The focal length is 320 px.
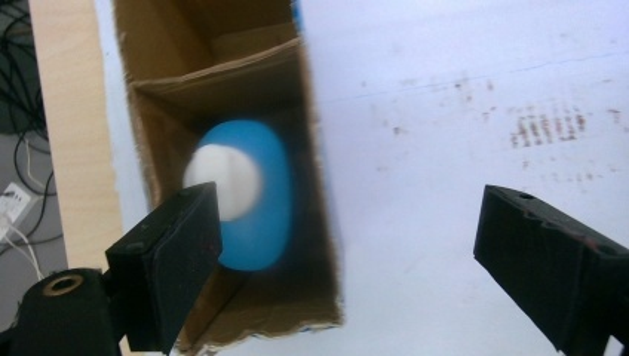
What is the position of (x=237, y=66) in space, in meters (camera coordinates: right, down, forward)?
(-0.041, -0.060, 0.173)

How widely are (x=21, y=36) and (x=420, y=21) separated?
4.297 ft

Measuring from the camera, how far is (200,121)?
0.840 ft

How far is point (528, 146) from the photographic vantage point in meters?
0.320

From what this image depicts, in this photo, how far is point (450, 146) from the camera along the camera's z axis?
1.064ft

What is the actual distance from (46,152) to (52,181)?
98mm

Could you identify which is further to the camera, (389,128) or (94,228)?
(94,228)

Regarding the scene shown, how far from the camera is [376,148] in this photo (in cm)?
32.8

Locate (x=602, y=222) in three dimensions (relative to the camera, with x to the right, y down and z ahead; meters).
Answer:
(0.285, 0.044, 0.317)

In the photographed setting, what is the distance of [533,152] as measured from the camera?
32.0 cm

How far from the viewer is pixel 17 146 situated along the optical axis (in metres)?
1.044

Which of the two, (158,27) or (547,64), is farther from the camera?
(547,64)

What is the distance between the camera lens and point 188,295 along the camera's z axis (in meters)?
0.080

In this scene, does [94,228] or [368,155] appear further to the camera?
[94,228]

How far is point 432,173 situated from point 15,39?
137.6 cm

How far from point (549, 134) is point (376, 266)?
0.218 m

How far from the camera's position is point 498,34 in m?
0.322
